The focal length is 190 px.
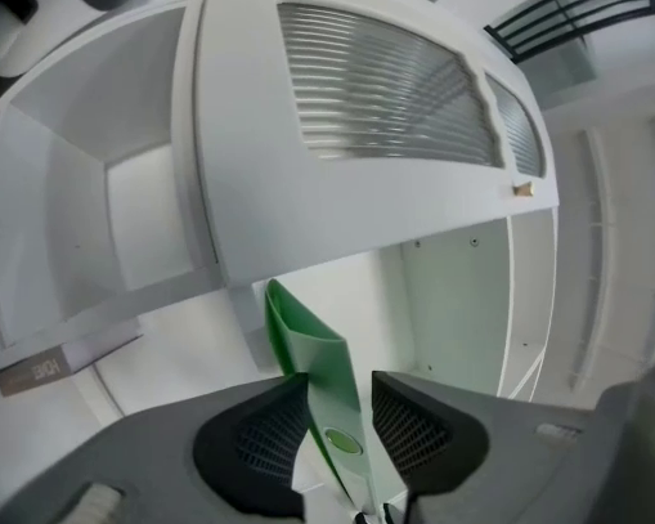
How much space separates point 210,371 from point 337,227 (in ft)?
1.29

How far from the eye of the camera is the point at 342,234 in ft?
0.38

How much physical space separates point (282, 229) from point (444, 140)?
0.18 m

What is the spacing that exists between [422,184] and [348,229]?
2.92 inches

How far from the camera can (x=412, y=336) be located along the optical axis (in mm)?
468

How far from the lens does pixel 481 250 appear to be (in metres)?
0.25

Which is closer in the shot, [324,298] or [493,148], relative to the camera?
[493,148]

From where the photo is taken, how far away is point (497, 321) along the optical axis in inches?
9.42

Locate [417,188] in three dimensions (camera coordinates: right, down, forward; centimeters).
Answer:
(6.6, -5.6, 13.3)

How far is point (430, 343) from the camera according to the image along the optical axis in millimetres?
408

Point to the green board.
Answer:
(310,337)

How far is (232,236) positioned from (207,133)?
61mm

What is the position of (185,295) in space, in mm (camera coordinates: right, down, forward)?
(-87, 19, 106)

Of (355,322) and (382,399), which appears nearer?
(382,399)

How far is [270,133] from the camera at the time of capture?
102 mm

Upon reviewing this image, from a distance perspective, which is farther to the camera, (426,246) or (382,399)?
(426,246)

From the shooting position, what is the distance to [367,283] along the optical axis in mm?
421

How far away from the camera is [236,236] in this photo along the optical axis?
0.324ft
